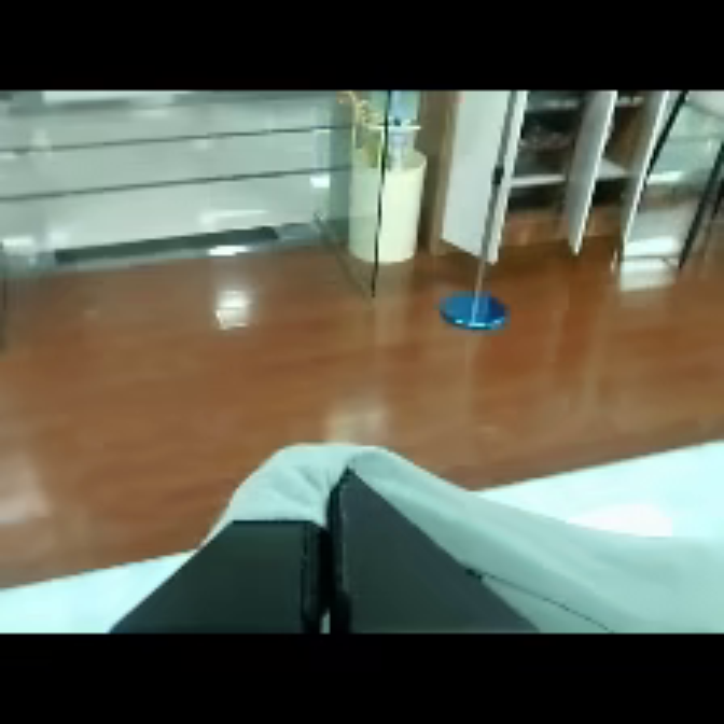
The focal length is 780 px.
> What's the distance between the point at [434, 402] and the point at [33, 599], in meters? No need to be exact. Return JSON.
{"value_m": 1.9}
> From the camera's viewpoint, is the point at [631, 515] closer in than the point at [434, 402]? Return JSON.
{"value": true}
> How distant is the point at [21, 557] from the point at [631, 515], in meters? No need to be exact. Return JSON.
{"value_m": 1.6}
> the depth at the point at [101, 531], in meters? No need to be exact. Return JSON.
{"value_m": 2.1}
> How far is the point at [240, 134] from where the picture was taken, in meters? No need to be exact. Return JSON.
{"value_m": 3.4}
> Which is closest to the camera between the point at [21, 557] and the point at [33, 599]? Return JSON.
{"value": "point at [33, 599]"}
> how far between the point at [101, 531] and the point at [447, 425]
In meters, please. No need to be exact. Return JSON.
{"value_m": 1.1}
> What's the camera depth reading for the point at [447, 425], in meters? No need to be exact. Return JSON.
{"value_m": 2.5}
